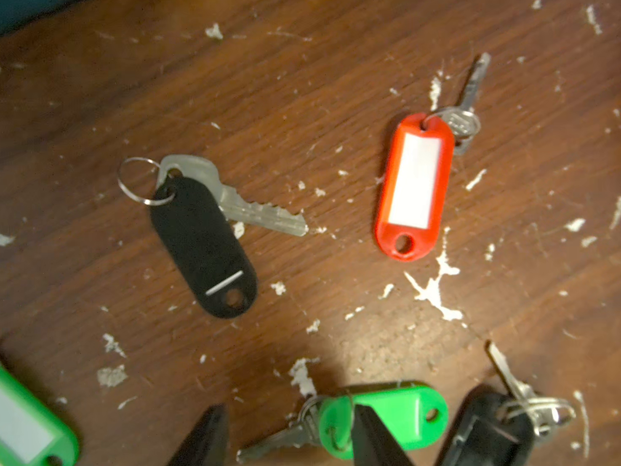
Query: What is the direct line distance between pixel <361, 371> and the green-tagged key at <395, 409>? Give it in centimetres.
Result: Roughly 1.7cm.
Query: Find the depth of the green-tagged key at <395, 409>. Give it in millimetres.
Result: 104mm.
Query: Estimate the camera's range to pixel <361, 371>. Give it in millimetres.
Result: 106mm from the camera.
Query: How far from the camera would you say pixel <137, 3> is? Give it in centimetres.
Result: Its depth is about 9.5cm.
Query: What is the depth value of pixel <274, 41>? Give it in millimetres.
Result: Roughly 102mm from the viewpoint.
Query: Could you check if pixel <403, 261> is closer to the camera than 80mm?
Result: no
